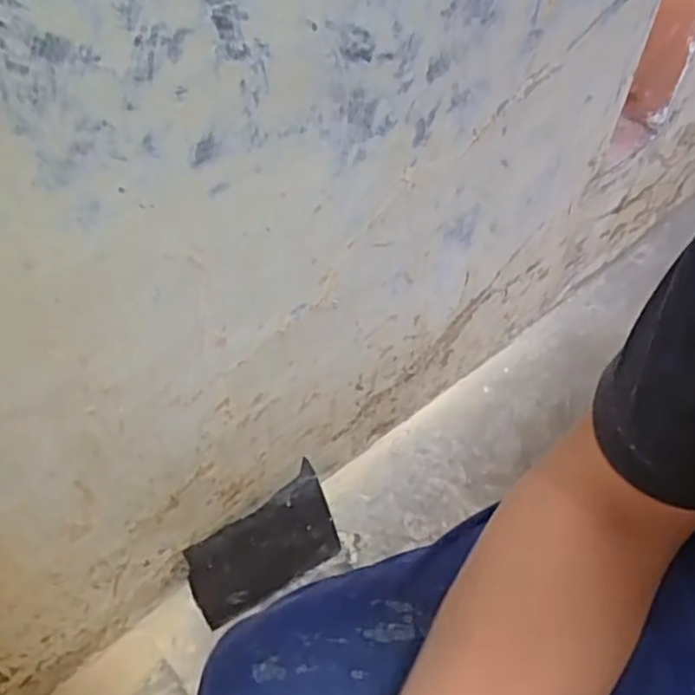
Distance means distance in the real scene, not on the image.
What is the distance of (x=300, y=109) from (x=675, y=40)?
703mm

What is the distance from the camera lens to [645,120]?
39.88 inches

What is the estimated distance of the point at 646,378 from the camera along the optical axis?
303mm

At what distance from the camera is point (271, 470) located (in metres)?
0.832

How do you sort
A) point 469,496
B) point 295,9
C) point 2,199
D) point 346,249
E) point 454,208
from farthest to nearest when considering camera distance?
point 469,496 > point 454,208 > point 346,249 > point 295,9 > point 2,199

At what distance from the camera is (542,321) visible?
3.813ft

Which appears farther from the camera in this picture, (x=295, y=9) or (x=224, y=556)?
(x=224, y=556)

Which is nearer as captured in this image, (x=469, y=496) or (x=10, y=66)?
(x=10, y=66)

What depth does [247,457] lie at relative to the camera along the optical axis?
29.81 inches

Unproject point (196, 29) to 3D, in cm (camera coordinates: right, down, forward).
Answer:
(-8.5, -18.0, 39.1)

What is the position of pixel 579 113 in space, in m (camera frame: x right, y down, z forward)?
(0.269, -0.273, 0.805)

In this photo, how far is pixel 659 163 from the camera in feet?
3.622

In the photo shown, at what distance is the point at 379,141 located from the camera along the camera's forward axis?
0.570m

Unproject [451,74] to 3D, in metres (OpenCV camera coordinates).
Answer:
(0.087, -0.230, 0.582)

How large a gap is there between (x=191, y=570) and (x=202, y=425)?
0.248 m

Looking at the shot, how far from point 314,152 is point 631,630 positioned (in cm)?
38.0

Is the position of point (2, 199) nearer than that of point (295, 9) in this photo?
Yes

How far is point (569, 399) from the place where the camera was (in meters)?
1.076

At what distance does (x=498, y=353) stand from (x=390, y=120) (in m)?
0.629

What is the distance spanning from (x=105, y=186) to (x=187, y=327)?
15.7 centimetres

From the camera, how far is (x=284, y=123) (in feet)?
1.589

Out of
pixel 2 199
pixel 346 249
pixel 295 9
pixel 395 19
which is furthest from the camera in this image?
pixel 346 249

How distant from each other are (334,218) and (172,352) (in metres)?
0.180
